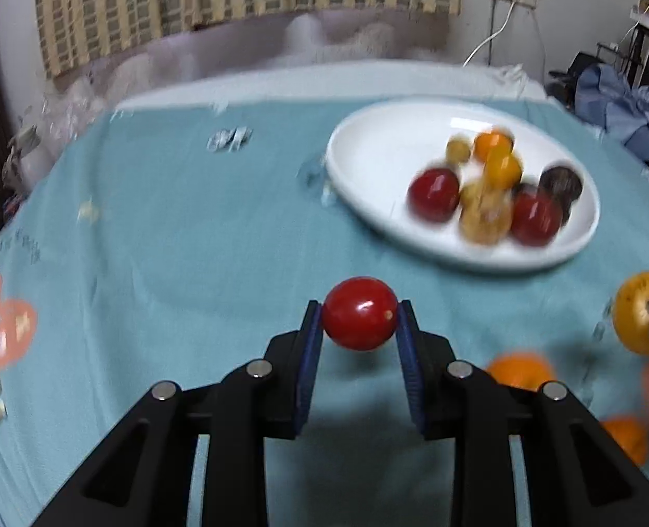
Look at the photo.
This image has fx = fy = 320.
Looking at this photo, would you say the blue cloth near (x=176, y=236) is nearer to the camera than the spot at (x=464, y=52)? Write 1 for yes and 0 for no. 1
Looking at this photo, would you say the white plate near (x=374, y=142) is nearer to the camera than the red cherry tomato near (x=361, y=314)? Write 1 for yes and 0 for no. 0
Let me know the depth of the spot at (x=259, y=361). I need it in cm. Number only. 8
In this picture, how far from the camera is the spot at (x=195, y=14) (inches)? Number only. 24
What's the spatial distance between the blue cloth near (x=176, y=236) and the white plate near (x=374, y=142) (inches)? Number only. 8
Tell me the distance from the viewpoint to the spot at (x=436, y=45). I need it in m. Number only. 0.86
